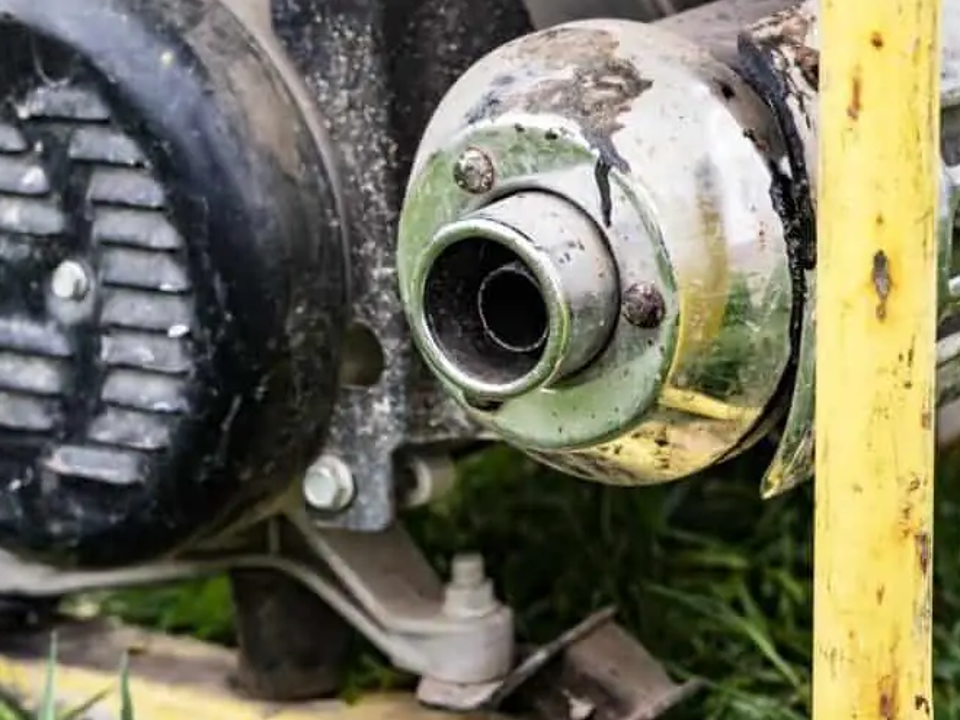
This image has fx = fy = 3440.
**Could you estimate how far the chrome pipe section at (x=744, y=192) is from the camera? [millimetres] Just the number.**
1014

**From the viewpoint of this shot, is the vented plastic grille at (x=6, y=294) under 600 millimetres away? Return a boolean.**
false

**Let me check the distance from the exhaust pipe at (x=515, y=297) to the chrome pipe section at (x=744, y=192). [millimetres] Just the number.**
80

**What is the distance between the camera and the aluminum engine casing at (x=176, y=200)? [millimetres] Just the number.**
1106

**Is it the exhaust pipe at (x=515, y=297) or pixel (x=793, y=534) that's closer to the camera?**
exhaust pipe at (x=515, y=297)

